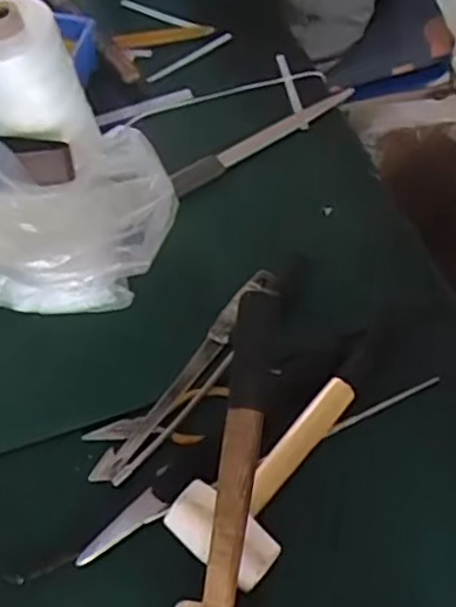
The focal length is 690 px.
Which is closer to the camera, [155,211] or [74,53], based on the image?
[155,211]

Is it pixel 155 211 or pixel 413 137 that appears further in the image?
pixel 413 137

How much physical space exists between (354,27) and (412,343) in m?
0.734

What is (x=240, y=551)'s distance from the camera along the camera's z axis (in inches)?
17.96

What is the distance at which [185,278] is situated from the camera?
2.380ft

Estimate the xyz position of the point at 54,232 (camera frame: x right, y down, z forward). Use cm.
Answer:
(-15.2, -6.2, 59.8)

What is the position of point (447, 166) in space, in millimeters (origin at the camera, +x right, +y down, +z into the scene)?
(347, -216, 1105)

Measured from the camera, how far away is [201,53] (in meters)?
0.752

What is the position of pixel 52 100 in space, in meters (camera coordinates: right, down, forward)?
(-0.153, -0.177, 0.600)

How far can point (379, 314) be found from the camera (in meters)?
0.580

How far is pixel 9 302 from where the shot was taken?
0.606 m

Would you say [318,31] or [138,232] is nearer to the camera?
[138,232]

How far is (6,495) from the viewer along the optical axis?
20.83 inches

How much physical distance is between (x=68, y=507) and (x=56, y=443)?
2.15 inches

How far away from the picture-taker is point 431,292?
1.946 feet

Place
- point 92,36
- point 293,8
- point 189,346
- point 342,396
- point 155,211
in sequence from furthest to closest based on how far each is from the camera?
point 293,8, point 189,346, point 92,36, point 155,211, point 342,396

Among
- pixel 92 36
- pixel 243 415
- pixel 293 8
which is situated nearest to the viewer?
pixel 243 415

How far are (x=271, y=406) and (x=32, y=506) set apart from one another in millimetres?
204

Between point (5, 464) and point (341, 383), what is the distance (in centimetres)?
27.6

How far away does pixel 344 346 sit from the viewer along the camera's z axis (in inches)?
22.42

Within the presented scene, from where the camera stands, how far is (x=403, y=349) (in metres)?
0.569

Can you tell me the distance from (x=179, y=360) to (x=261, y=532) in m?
0.351

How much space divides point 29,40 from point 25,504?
377 mm
